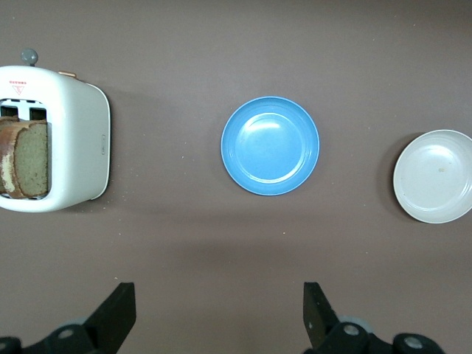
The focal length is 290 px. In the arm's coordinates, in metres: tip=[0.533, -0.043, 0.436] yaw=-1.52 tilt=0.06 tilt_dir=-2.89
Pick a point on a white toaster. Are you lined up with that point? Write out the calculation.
White toaster: at (74, 107)
Going straight down, the gripper lands at: (231, 178)
Error right in the picture ≈ -0.242 m
Error up in the picture ≈ 0.137 m
Picture right, in the arm's axes = (cos(yaw), sin(yaw)) = (cos(-1.52), sin(-1.52)) = (0.051, -0.999)
Picture up, in the arm's axes = (-sin(yaw), cos(yaw)) = (0.999, 0.051)
Move = error right × picture right + error up × picture up = -0.242 × (0.051, -0.999) + 0.137 × (0.999, 0.051) = (0.125, 0.249) m
Goal = tip + move = (0.533, -0.043) + (0.125, 0.249) = (0.658, 0.206) m
Length of the move = √(0.125² + 0.249²) = 0.279 m
Lined up (within 0.02 m)? 0.279 ≥ 0.02, so no
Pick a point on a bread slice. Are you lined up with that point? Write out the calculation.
Bread slice: at (23, 140)
Going straight down, the gripper lands at: (231, 178)
Error right in the picture ≈ -0.272 m
Error up in the picture ≈ 0.087 m
Picture right, in the arm's axes = (cos(yaw), sin(yaw)) = (cos(-1.52), sin(-1.52)) = (0.051, -0.999)
Picture up, in the arm's axes = (-sin(yaw), cos(yaw)) = (0.999, 0.051)
Move = error right × picture right + error up × picture up = -0.272 × (0.051, -0.999) + 0.087 × (0.999, 0.051) = (0.073, 0.276) m
Goal = tip + move = (0.533, -0.043) + (0.073, 0.276) = (0.606, 0.233) m
Length of the move = √(0.073² + 0.276²) = 0.285 m
Lined up (within 0.02 m)? 0.285 ≥ 0.02, so no
